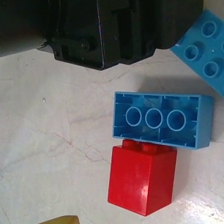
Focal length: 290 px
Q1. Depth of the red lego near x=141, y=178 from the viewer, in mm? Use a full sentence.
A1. The red lego near x=141, y=178 appears at a camera distance of 176mm.

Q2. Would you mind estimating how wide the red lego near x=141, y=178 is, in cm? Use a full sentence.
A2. Edge to edge, the red lego near x=141, y=178 spans 4.4cm.

